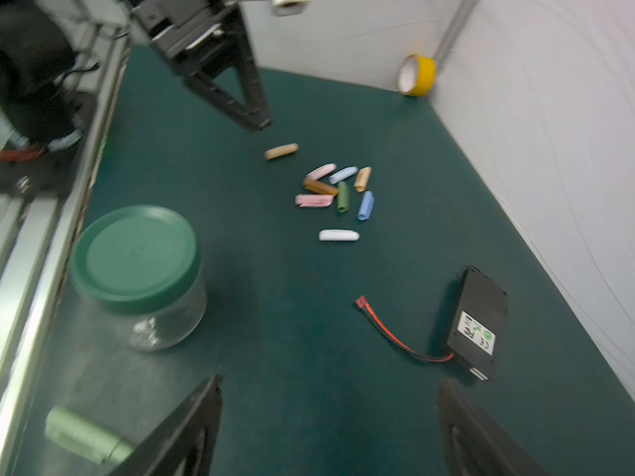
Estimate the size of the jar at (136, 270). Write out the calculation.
Physical span ≈ 13.1 cm
Edge pixels: (119, 209), (159, 349)
Span in the image = √((159 - 119)² + (349 - 209)²) = 146 px
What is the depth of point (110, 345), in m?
0.262
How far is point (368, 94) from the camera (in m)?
0.701
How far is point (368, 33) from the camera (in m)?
0.666
